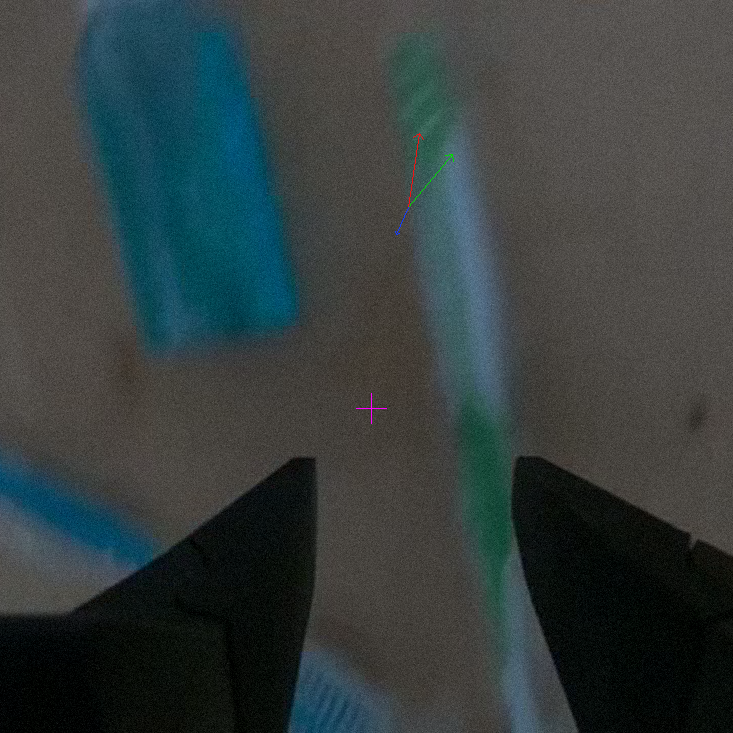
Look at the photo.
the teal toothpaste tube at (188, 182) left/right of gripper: left
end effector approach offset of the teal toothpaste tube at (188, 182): 46 mm
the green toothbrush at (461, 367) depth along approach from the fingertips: 45 mm
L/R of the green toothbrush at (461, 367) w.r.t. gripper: right
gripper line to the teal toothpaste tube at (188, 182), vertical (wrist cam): up by 45 mm
